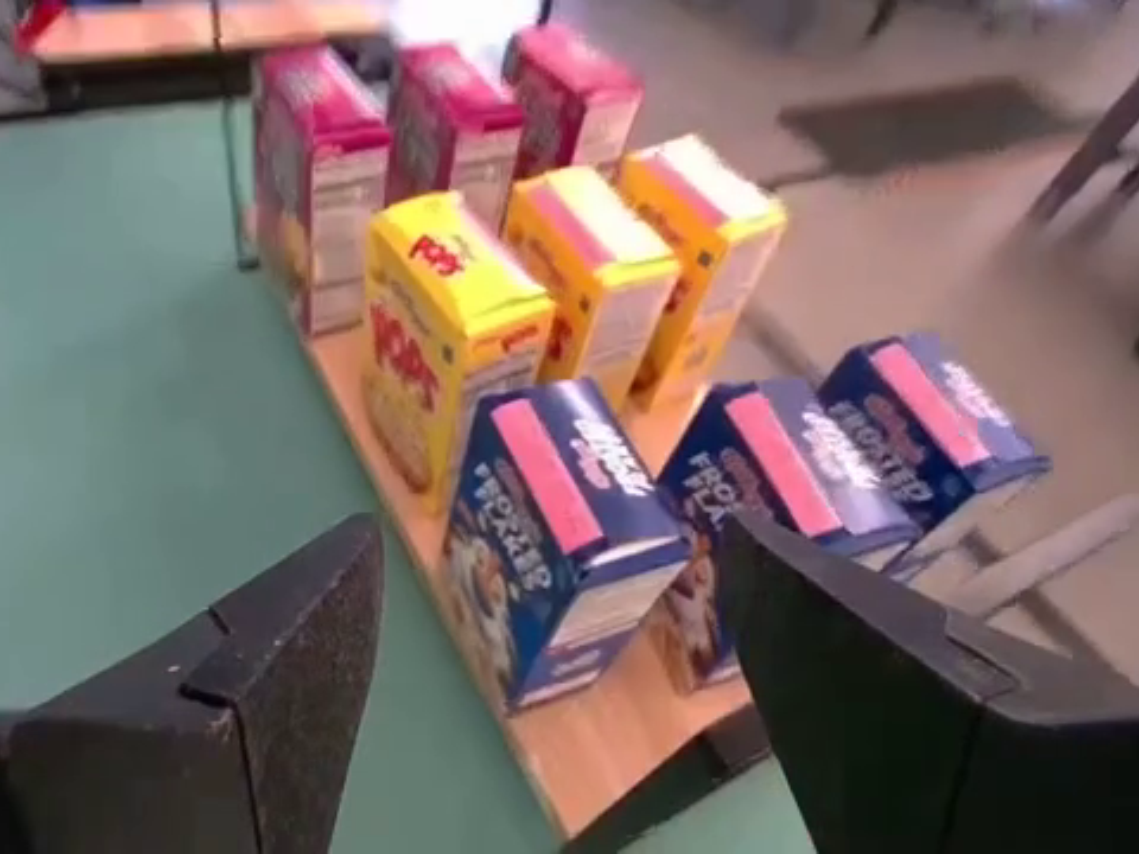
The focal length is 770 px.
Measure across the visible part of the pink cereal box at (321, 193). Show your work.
True size ≈ 13.6 cm
Opposite edges: (318, 48), (325, 330)
Size in pixels = √((325 - 318)² + (330 - 48)²) = 282 px
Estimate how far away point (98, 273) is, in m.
0.478
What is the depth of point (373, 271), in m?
0.313
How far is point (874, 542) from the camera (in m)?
0.242
